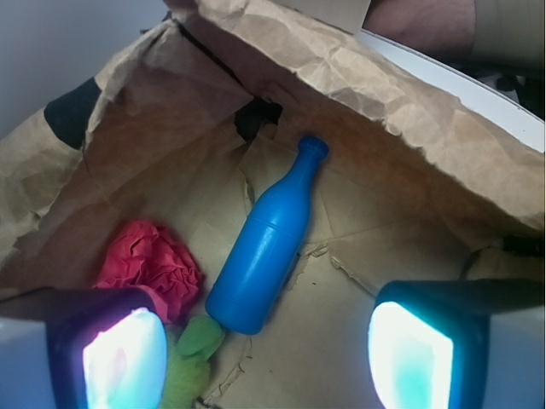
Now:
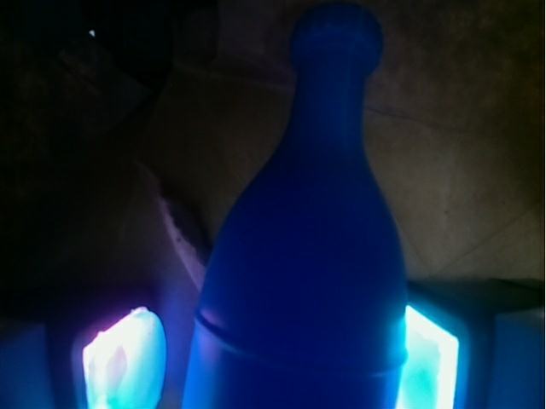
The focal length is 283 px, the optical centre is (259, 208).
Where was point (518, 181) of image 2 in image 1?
[384, 212]
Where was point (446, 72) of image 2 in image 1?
[360, 162]
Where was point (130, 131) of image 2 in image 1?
[235, 156]
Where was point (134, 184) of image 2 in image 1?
[231, 176]
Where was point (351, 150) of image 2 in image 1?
[304, 184]
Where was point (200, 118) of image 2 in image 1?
[262, 158]
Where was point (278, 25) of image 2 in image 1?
[297, 135]
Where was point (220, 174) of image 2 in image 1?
[265, 180]
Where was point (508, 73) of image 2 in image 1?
[386, 167]
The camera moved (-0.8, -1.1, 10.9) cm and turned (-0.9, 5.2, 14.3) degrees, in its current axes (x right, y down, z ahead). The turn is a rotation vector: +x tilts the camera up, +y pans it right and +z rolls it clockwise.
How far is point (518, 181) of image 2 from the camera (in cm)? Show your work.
In image 1: (384, 212)
Lens distortion: too large to triangulate
Depth by eye ≈ 6.7 cm
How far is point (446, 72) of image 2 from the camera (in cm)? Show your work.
In image 1: (360, 162)
Lens distortion: too large to triangulate
Depth by eye ≈ 6.2 cm
